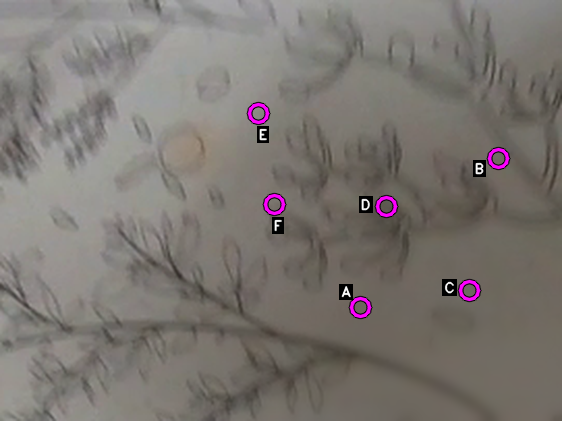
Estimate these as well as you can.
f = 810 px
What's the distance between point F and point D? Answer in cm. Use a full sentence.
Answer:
In the real scene, point F and point D are separated by 2.0 centimeters, point to point.
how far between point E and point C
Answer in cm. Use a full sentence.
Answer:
The actual distance between point E and point C is close to 5.0 centimeters.
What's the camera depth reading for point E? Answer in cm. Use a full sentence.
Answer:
Point E appears at a camera distance of 15.3 centimeters.
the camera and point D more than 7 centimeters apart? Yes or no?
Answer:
yes
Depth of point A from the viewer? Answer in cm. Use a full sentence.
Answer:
In this image, the depth of point A is roughly 14.3 centimeters.
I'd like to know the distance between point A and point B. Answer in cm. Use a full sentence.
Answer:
The direct distance between point A and point B works out to 3.4 centimeters.
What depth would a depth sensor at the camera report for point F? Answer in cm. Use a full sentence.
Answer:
From the viewpoint of this photo, point F is 15.0 centimeters away.
